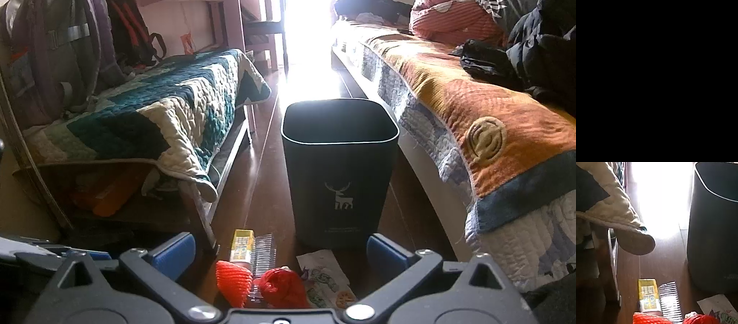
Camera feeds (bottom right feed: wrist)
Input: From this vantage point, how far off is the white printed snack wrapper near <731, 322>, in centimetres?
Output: Maybe 48.1 cm.
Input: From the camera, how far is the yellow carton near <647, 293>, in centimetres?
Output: The depth is 53.4 cm.
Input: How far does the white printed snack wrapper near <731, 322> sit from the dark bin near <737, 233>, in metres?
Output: Around 0.205 m.
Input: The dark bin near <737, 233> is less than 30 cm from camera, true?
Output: no
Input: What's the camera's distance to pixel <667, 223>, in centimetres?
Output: 83.5 cm.
